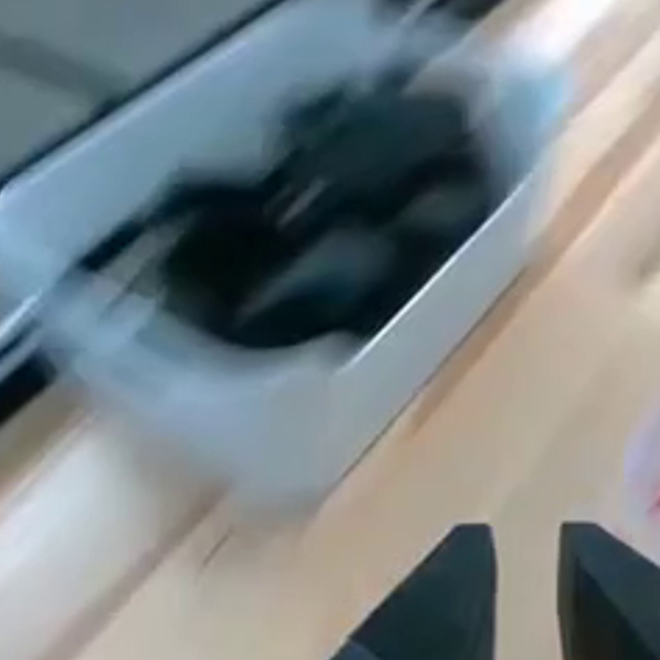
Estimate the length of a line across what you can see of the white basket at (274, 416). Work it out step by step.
Physical span ≈ 15.4 cm
Opposite edges: (158, 88), (449, 347)
Span in the image = √((449 - 158)² + (347 - 88)²) = 390 px
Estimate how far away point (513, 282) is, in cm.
39.9
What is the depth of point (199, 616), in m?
0.298
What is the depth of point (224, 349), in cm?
30.7
